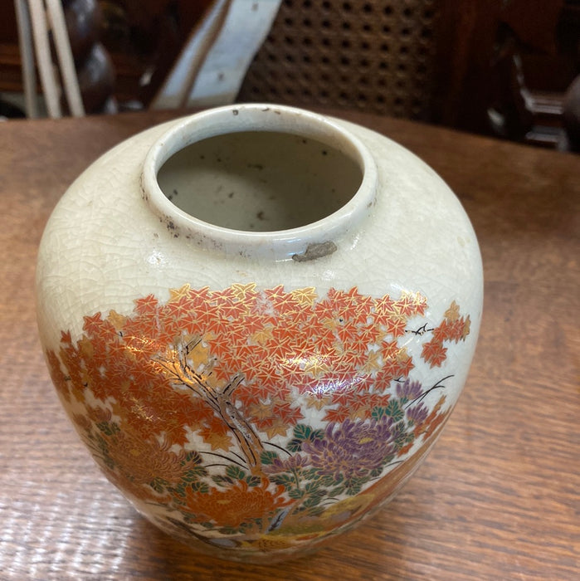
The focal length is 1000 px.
Measured in 3D, the distance from the ceramic vase at (259, 324) to the vase mouth opening at (260, 180) is 4.9 in.
The range from the camera to the vase rim is 11.3 in.
Of the ceramic vase at (259, 324) and the vase mouth opening, the lower depth value goes to the ceramic vase.
The spot at pixel (246, 202) is at a depth of 15.8 in.
The range from the camera to the spot at pixel (408, 444) is 11.9 in.
Measured from the camera, the spot at pixel (497, 192) is 20.4 in away.
Between the vase rim at (275, 239) and the spot at pixel (408, 444), the distance is 3.0 in.
Relative to the camera, the spot at pixel (116, 397) sits at a depth of 11.4 in.
